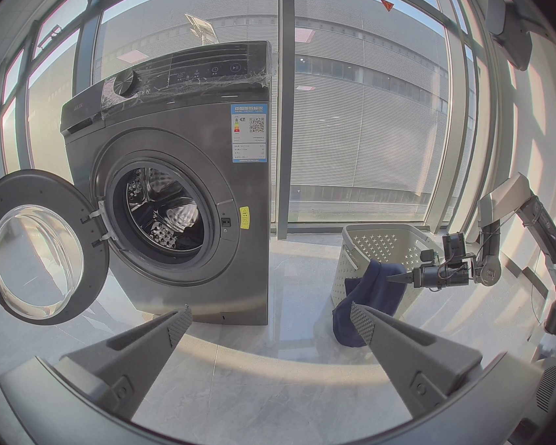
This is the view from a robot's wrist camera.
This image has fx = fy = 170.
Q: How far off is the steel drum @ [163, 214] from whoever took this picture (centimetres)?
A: 67.4 centimetres
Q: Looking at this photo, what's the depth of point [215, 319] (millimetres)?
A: 569 millimetres
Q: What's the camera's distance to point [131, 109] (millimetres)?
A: 235 millimetres
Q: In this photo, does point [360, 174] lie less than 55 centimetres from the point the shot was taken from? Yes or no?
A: no
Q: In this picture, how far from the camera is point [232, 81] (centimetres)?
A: 23.6 centimetres
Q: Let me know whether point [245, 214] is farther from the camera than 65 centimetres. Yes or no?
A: no
